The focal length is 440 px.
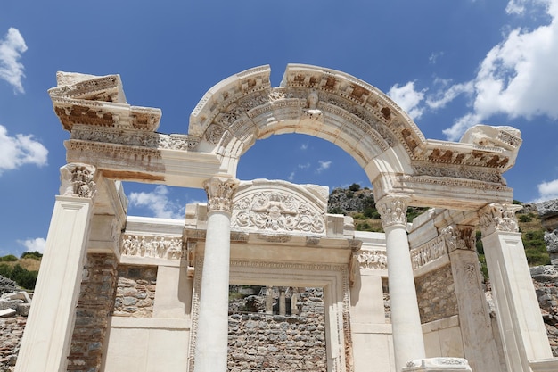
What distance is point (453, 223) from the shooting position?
10.1m

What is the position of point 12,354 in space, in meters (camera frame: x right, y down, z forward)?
(-6.22, 3.94, 10.29)

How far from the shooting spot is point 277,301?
18.4 m

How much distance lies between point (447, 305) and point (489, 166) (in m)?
3.27

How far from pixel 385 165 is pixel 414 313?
2914 mm

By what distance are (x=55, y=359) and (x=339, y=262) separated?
672 centimetres

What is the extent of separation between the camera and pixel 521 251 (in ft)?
28.2

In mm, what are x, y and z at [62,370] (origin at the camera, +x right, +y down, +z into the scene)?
(-3111, 2655, 6332)

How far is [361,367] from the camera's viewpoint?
10.1m

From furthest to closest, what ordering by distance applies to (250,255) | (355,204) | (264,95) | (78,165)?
(355,204) > (250,255) > (264,95) > (78,165)

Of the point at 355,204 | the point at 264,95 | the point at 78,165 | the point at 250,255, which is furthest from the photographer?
the point at 355,204

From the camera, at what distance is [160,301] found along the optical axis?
32.0 feet

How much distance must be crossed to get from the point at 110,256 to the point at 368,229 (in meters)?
38.8

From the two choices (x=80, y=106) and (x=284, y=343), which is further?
(x=284, y=343)

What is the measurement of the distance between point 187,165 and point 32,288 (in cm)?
2767

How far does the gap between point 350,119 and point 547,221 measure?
18.8ft

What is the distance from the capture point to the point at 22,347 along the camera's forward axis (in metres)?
6.14

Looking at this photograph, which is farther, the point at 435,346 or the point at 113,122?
the point at 435,346

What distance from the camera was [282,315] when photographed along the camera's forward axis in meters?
17.0

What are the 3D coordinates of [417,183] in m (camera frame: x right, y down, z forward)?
(2.78, -0.05, 8.82)

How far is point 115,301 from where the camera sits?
9.59 meters

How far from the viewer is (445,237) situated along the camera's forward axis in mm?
10180

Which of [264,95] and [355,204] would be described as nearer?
[264,95]
